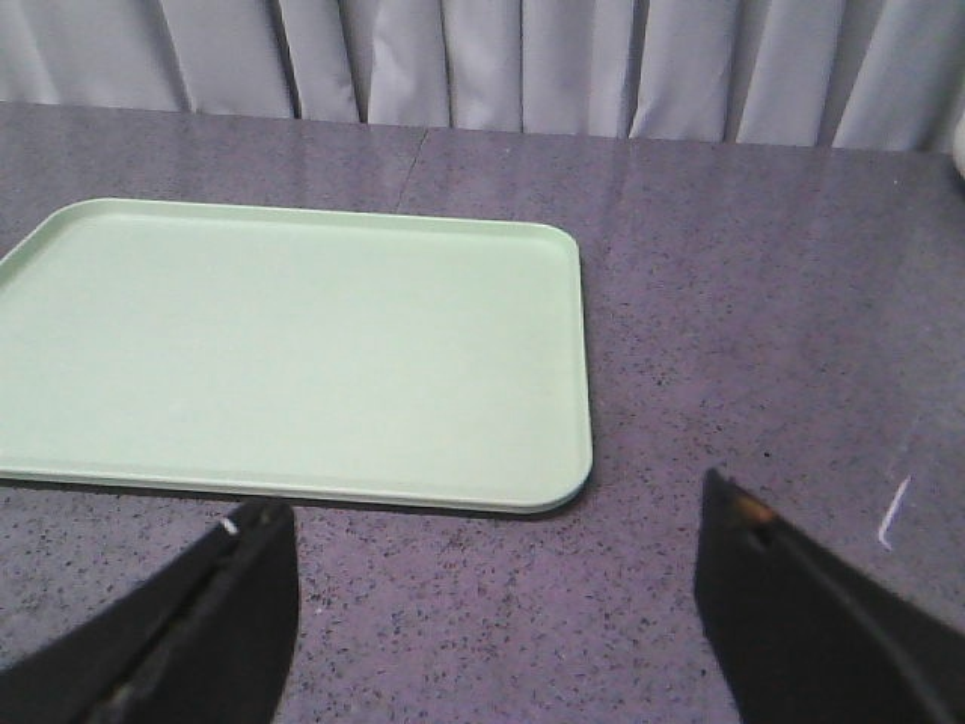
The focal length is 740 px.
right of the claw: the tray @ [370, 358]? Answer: No
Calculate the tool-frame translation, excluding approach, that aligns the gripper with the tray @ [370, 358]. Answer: 67 mm to the left, 85 mm down
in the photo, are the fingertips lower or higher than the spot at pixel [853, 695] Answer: Higher
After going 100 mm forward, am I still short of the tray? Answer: Yes
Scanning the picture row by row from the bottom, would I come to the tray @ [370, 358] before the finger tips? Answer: No
